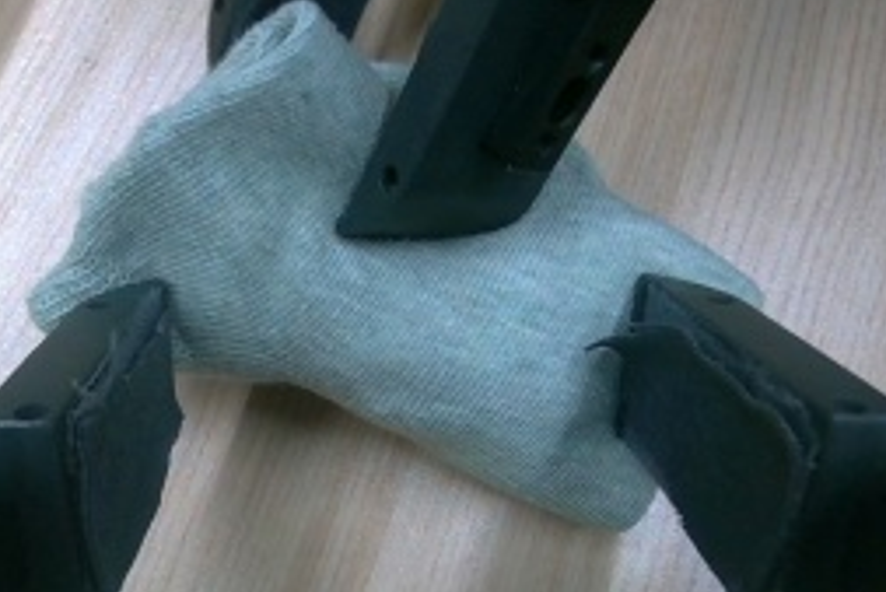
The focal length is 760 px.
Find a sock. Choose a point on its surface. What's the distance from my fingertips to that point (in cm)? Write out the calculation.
Where the fingertips would meet: at (408, 393), depth: about 11.4 cm
Sock: at (372, 324), depth: about 9.1 cm
Ahead = object depth - fingertip depth = 9.1 - 11.4 = -2.3 cm
Right of the fingertips: about -0.6 cm
Down from the fingertips: about -1.0 cm
Distance = sqrt(ahead^2 + right^2 + down^2) = sqrt((-2.3)^2 + (-0.6)^2 + (-1.0)^2) = 2.6 cm
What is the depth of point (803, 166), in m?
0.125
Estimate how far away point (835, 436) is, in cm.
6.4
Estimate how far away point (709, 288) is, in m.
0.090
